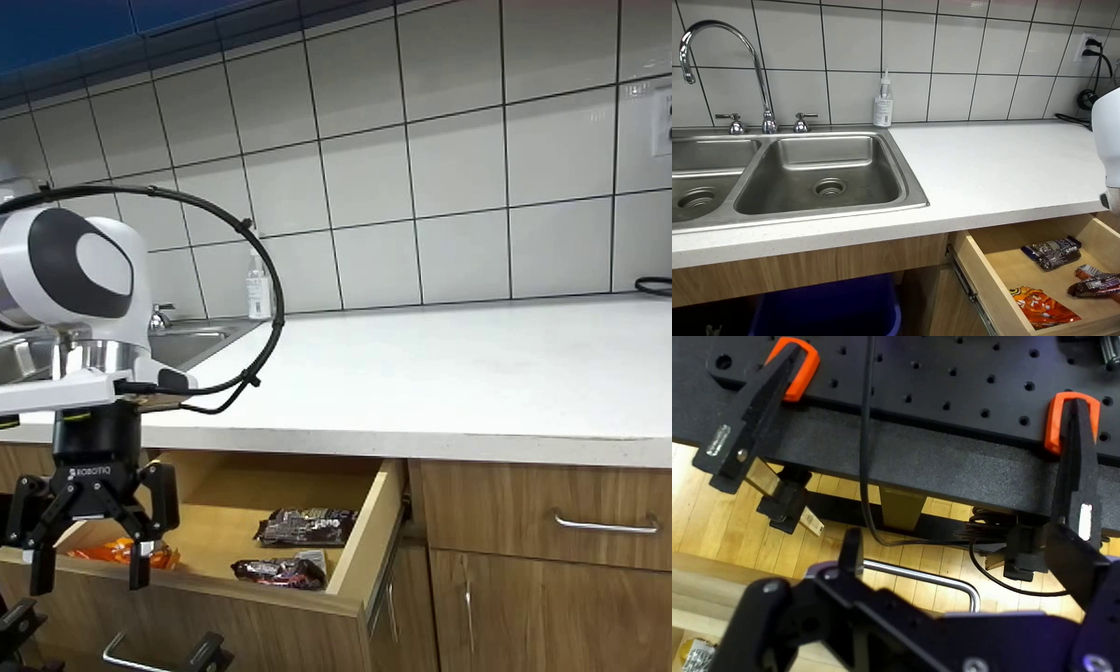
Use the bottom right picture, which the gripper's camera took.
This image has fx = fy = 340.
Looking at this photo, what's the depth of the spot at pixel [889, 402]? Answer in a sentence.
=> That's 22.4 centimetres.
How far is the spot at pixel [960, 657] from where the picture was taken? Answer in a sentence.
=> Its depth is about 7.1 centimetres.
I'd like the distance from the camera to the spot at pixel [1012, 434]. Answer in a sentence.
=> The spot at pixel [1012, 434] sits about 21.9 centimetres away.
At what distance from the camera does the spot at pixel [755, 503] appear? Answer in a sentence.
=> The spot at pixel [755, 503] sits about 101.9 centimetres away.
